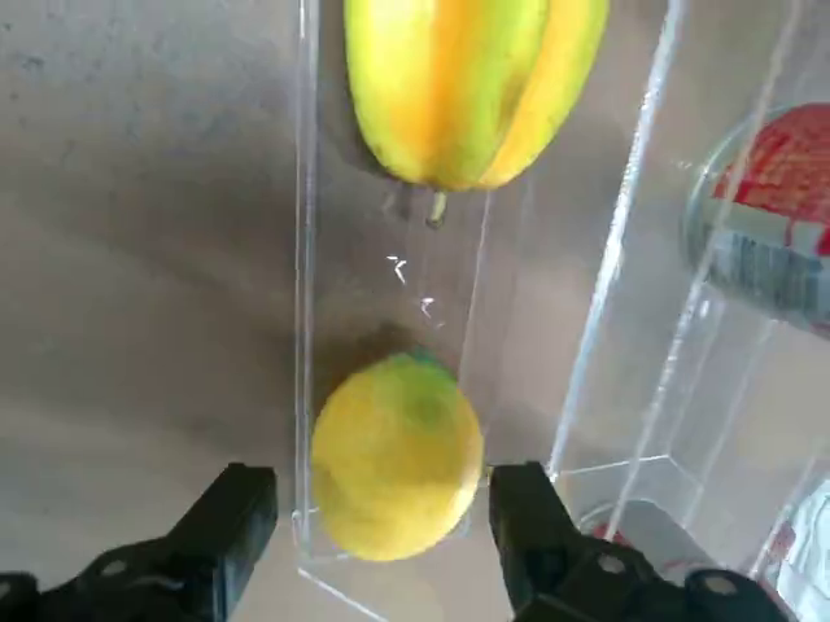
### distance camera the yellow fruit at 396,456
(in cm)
As far as I can tell, the yellow fruit at 396,456 is 15.8 centimetres from the camera.

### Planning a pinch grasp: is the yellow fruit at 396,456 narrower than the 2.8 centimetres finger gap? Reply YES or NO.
NO.

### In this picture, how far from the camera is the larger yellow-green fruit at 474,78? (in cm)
The larger yellow-green fruit at 474,78 appears at a camera distance of 11.8 centimetres.

